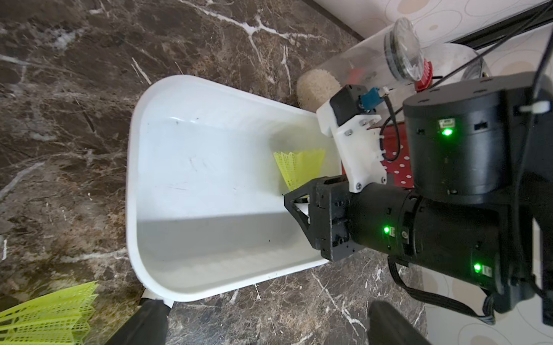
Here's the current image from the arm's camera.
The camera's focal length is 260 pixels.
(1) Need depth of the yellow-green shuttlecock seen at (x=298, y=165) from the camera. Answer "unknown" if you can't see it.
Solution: Maybe 30.9 cm.
